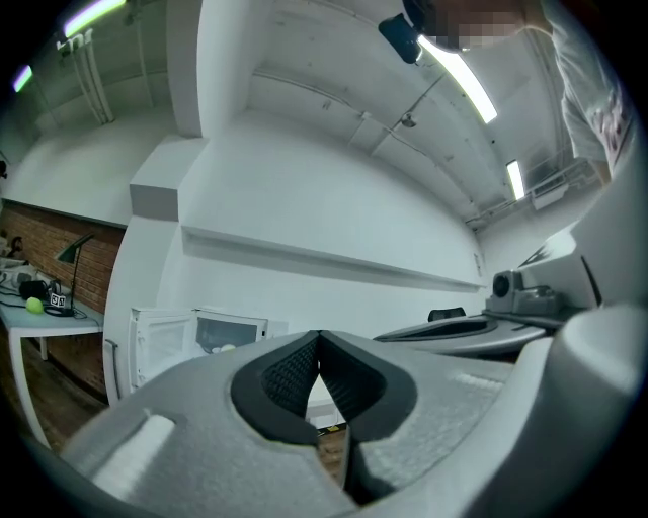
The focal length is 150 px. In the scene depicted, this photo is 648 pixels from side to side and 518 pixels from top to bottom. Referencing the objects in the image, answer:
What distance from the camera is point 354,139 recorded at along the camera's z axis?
1698 millimetres

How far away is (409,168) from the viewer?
2035 millimetres

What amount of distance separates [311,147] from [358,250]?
123.3 centimetres

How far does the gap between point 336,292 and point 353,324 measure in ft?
1.01

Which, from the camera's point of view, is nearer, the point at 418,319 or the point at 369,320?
the point at 369,320

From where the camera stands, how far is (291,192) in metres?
1.17

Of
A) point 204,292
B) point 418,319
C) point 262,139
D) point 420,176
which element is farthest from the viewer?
point 420,176

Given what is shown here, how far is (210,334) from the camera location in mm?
603

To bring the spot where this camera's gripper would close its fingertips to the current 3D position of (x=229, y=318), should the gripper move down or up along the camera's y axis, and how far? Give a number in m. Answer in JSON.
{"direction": "down", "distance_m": 0.228}

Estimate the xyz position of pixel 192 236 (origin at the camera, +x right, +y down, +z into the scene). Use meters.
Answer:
(-0.943, -0.146, 0.916)

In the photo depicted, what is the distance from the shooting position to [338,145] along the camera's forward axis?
5.460 ft

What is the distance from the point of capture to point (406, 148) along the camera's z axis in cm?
172.9

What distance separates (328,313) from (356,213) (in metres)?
0.91

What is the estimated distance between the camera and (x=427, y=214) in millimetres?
2023

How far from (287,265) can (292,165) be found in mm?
912

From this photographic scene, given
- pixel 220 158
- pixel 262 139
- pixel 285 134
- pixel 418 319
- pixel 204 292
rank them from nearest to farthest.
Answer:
1. pixel 204 292
2. pixel 220 158
3. pixel 262 139
4. pixel 285 134
5. pixel 418 319

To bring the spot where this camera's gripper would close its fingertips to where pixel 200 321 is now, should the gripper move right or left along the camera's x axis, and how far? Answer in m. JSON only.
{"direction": "left", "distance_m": 0.582}

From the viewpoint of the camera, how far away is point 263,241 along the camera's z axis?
0.98 m

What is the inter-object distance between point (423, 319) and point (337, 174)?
75.81 inches

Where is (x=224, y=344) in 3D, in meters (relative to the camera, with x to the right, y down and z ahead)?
(-0.485, 0.439, 0.619)

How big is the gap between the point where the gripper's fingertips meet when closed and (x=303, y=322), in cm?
105.3

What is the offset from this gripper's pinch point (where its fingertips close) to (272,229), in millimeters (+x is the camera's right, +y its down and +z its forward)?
(-347, -240, 903)

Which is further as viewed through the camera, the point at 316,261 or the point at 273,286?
the point at 316,261

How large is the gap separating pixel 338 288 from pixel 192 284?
108.9cm

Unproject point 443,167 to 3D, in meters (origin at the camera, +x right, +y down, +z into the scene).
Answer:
(2.132, -1.561, 2.032)

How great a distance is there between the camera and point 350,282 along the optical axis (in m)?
1.31

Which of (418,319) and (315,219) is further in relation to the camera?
(418,319)
